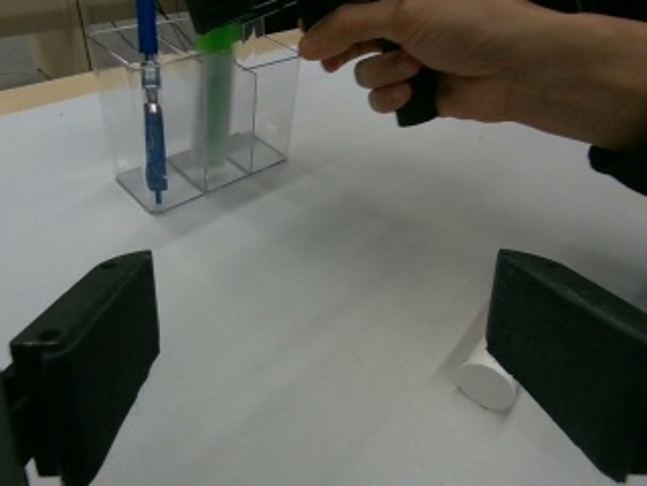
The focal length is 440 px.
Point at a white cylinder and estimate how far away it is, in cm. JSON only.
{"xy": [486, 383], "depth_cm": 20.6}
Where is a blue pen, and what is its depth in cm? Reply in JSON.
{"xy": [148, 31], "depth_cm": 26.8}
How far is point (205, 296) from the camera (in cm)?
24.9
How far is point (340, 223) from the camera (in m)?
0.31
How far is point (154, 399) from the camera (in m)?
0.20
